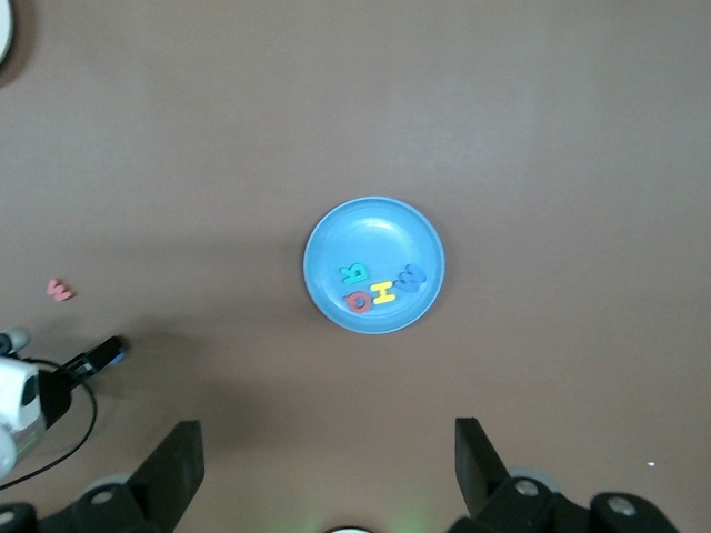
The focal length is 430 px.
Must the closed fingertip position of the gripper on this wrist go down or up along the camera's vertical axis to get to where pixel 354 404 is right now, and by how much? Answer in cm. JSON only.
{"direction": "down", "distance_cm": 15.5}

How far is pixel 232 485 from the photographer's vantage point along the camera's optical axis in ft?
2.333

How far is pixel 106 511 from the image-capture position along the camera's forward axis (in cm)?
9.7

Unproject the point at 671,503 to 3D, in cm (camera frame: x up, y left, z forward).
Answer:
(-37.9, -50.5, 68.7)

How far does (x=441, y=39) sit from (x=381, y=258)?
306mm

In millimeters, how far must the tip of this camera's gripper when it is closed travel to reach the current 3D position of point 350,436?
563

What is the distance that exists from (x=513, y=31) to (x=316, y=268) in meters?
0.416

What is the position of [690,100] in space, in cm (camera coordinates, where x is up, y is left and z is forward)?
(22.6, -44.8, 57.4)

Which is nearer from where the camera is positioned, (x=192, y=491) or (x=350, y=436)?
(x=192, y=491)

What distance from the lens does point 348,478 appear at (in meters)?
0.699

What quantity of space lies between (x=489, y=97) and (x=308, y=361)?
463mm

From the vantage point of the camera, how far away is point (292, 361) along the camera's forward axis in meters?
0.665

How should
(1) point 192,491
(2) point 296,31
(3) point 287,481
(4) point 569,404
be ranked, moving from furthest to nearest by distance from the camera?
(3) point 287,481 → (4) point 569,404 → (2) point 296,31 → (1) point 192,491

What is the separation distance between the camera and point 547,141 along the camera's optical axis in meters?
0.591

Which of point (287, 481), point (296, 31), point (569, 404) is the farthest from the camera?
point (287, 481)

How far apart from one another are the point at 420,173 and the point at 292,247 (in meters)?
0.211

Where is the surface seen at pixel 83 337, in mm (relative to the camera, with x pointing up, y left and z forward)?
(-108, 430, 669)

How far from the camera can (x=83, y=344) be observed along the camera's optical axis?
0.671m

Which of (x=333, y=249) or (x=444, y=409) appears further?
(x=444, y=409)

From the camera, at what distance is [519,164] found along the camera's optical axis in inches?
23.56

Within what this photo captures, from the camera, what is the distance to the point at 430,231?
0.598m

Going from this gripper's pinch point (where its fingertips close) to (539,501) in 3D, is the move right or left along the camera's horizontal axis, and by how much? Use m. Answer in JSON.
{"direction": "right", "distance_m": 0.053}

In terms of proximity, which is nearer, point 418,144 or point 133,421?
point 418,144

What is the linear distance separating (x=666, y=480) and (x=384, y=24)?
81.2 cm

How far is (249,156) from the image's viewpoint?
60.8 cm

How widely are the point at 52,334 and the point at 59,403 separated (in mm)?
208

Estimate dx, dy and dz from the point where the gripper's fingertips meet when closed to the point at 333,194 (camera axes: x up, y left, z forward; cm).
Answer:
(16.4, 2.3, 45.1)
